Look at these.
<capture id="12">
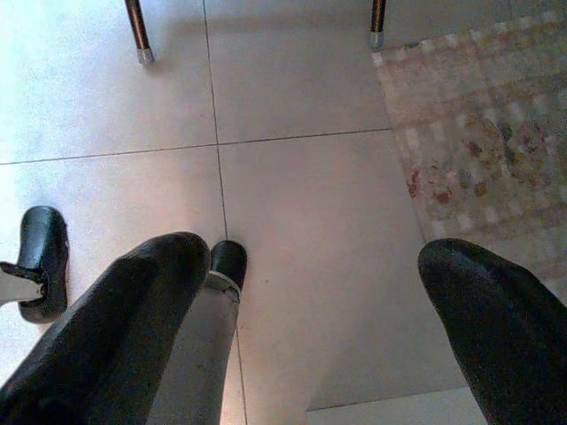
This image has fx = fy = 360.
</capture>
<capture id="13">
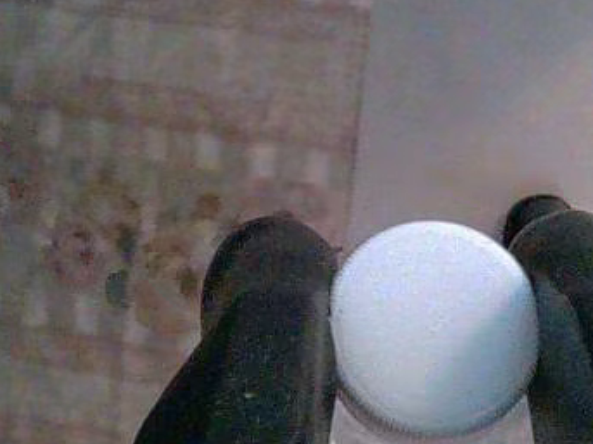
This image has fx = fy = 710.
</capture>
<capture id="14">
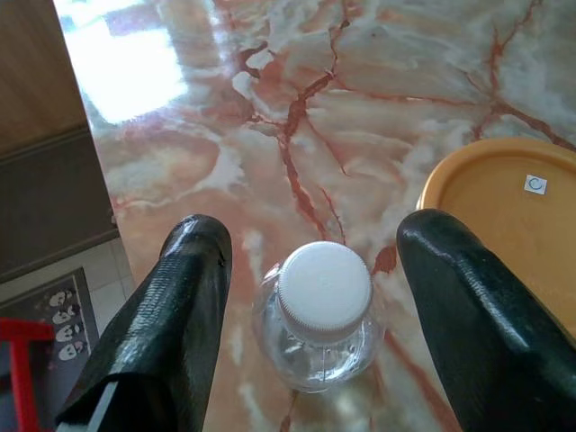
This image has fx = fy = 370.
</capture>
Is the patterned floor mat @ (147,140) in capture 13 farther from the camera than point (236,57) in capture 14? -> Yes
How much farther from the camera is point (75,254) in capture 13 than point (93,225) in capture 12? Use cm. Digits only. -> 9.6
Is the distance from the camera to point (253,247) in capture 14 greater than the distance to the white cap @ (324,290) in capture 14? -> Yes
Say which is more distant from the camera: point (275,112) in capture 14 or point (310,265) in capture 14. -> point (275,112) in capture 14
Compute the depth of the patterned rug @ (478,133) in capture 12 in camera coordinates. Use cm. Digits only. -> 69.5
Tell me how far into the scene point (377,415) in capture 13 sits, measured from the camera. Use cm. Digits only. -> 8.3
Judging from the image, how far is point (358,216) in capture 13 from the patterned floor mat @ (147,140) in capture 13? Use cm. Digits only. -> 21.5
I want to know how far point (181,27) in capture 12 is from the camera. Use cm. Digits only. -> 65.1
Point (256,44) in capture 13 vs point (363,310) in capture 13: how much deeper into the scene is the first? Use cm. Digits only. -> 58.4
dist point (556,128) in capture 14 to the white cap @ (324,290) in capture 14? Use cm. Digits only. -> 31.5
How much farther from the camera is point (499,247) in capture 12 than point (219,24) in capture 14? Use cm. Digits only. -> 29.2
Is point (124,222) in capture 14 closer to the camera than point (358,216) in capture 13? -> Yes
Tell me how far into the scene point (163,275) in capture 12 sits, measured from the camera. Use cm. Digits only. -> 7.7
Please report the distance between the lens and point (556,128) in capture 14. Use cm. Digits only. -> 31.6
